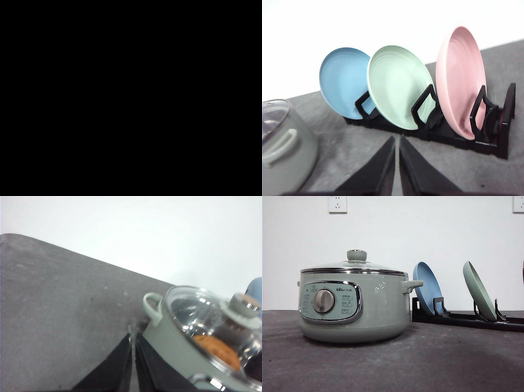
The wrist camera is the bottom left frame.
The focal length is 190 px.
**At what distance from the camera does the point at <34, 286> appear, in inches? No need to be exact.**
18 in.

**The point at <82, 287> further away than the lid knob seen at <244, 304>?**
Yes.

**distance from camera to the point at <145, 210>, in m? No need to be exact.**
0.66 m.

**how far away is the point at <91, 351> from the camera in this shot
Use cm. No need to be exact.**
35 cm.

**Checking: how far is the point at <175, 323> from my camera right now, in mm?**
277 mm.

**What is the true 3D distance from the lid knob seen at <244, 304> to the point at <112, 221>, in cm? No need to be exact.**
54 cm.

